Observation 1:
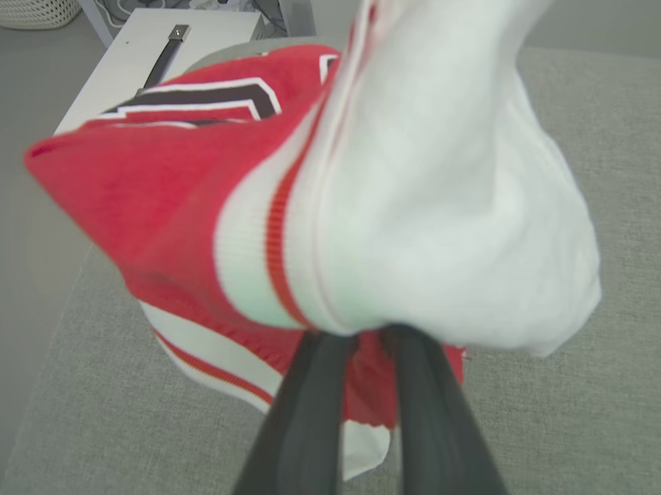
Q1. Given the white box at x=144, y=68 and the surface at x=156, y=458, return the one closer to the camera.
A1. surface at x=156, y=458

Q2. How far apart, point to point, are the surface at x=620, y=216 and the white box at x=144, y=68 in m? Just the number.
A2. 0.693

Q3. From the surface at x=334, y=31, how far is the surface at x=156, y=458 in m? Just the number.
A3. 0.576

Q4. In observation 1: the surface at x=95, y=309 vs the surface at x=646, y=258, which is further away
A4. surface at x=95, y=309

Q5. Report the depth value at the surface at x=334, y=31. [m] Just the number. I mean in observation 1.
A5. 0.521

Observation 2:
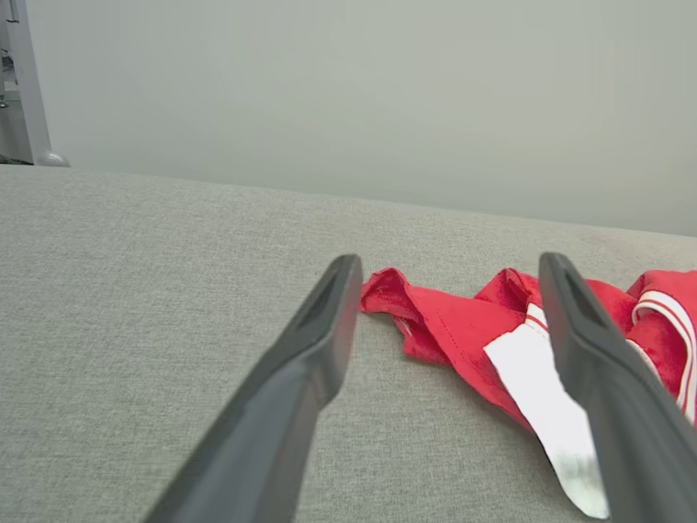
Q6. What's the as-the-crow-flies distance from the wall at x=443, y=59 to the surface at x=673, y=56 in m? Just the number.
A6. 0.336

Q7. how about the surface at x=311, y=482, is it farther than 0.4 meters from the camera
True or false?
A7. False.

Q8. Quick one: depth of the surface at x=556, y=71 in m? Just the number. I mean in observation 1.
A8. 0.237

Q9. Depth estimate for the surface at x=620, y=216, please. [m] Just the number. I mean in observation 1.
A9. 0.183

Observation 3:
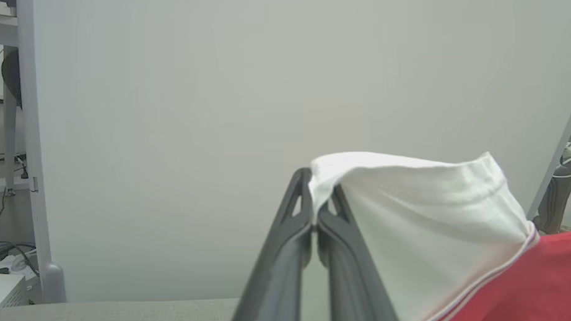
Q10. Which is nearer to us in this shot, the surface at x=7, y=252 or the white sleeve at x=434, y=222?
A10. white sleeve at x=434, y=222

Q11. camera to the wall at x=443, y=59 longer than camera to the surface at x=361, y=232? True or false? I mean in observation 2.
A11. True.

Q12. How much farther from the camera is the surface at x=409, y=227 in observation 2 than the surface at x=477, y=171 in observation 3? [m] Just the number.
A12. 0.314

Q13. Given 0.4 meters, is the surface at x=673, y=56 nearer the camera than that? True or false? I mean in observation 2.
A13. False.

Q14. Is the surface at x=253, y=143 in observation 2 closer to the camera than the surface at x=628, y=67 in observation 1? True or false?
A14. False.

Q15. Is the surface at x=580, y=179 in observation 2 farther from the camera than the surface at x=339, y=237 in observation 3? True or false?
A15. True.

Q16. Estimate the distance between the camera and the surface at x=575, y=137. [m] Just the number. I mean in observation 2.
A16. 0.635

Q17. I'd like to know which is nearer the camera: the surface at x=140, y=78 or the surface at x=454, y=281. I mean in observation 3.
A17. surface at x=454, y=281

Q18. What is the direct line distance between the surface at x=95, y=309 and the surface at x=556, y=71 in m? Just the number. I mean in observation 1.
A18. 0.368

